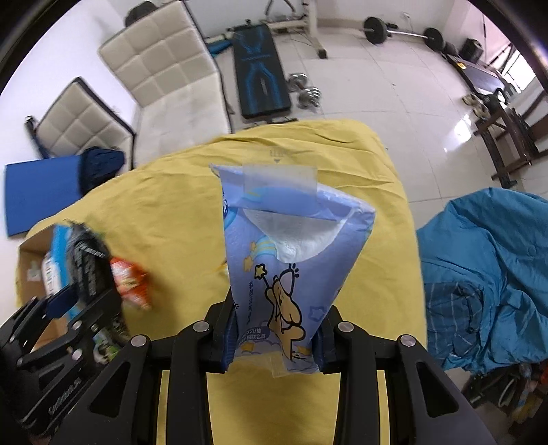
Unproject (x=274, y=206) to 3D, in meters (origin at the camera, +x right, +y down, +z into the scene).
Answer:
(0.000, -0.008, 0.067)

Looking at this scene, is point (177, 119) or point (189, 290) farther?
point (177, 119)

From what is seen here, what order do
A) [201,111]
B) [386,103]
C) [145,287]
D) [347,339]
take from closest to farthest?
1. [347,339]
2. [145,287]
3. [201,111]
4. [386,103]

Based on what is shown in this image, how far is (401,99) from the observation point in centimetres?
100.4

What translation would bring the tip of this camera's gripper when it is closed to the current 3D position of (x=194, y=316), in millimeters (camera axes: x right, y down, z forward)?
(-107, 77, 116)

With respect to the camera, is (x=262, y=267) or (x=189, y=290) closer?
(x=262, y=267)

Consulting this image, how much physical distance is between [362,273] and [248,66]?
131.8cm

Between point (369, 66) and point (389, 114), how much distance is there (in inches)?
19.46

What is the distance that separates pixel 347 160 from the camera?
0.244 m

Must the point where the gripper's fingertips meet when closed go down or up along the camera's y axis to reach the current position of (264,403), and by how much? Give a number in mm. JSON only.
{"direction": "down", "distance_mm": 203}

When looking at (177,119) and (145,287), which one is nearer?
(145,287)

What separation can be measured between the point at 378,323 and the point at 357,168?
19.5 centimetres

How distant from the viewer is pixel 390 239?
0.224 metres

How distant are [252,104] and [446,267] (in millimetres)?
1147

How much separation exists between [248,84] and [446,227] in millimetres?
1182

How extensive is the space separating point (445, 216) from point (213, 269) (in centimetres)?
64.4

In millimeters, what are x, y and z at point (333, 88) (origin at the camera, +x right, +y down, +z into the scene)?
(372, -901, 1064)

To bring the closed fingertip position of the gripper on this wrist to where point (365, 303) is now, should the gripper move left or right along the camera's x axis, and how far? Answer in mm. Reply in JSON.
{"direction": "right", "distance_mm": 106}

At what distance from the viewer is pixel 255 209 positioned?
0.069m

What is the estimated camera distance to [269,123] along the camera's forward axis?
1.054 m

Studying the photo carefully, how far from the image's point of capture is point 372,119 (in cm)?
100.8

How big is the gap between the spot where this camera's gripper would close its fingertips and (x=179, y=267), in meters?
0.180

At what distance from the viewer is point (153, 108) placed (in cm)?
69.7

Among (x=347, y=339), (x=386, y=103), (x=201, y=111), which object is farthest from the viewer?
(x=386, y=103)

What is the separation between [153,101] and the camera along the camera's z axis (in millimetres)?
701

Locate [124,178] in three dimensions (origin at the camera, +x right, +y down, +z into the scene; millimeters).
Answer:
(-268, -93, 294)

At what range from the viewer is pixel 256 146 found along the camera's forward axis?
26.5 centimetres
